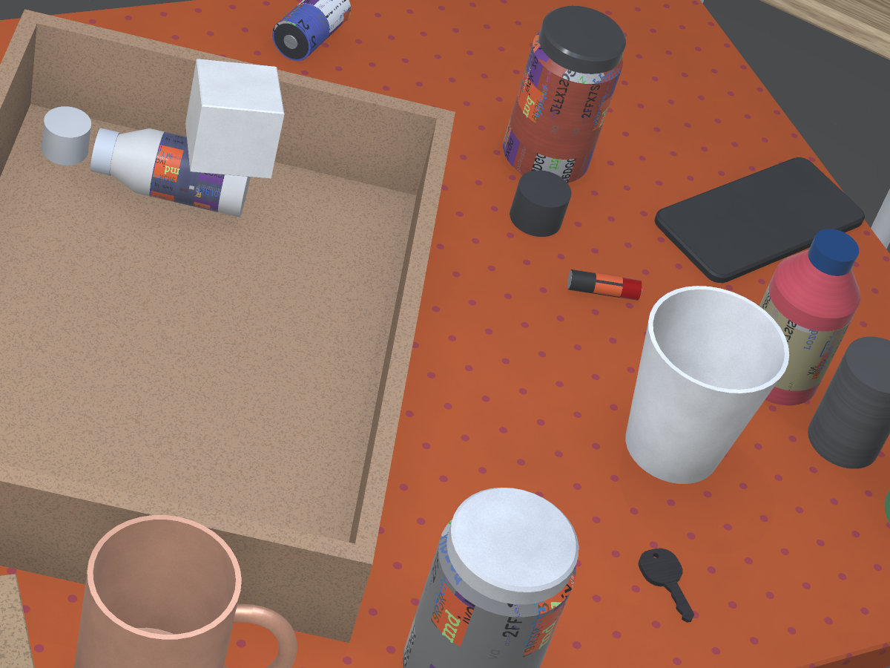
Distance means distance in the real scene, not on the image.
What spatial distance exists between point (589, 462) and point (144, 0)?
1688 millimetres

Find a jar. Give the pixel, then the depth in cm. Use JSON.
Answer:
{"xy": [565, 93], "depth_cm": 144.9}

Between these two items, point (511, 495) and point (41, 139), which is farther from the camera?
point (41, 139)

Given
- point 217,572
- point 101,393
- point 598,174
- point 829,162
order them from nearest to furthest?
1. point 217,572
2. point 101,393
3. point 598,174
4. point 829,162

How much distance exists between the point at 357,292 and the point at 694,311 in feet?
0.749

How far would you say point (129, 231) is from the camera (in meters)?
1.393

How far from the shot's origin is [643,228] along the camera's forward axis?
1.505 metres

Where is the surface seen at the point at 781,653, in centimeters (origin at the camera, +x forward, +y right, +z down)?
(126.3, 20.3, 19.3)

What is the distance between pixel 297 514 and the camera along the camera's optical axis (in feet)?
4.123

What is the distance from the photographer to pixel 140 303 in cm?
134.9

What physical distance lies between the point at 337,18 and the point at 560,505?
454mm

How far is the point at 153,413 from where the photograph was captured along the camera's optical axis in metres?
1.288

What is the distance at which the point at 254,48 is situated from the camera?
61.23 inches

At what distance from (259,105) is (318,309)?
0.455 feet

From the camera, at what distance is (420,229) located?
1.345 meters

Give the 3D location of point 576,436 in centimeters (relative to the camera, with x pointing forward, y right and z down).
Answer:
(135.1, 8.5, 6.6)

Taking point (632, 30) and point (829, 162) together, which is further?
point (829, 162)

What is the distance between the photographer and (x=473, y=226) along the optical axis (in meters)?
1.470
